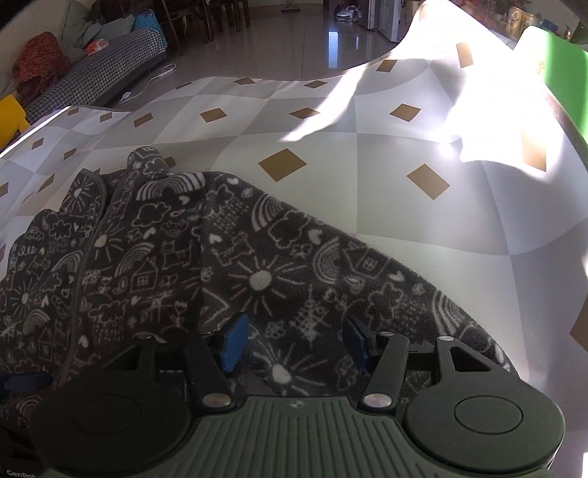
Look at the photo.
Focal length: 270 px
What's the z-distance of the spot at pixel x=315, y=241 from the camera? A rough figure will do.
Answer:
224 mm
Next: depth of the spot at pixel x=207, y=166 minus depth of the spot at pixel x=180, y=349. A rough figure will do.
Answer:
235 mm
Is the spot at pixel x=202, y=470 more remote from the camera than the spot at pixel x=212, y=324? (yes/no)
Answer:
no
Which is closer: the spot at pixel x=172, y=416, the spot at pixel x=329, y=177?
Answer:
the spot at pixel x=172, y=416
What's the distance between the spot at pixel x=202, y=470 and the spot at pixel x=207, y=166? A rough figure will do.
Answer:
328 mm
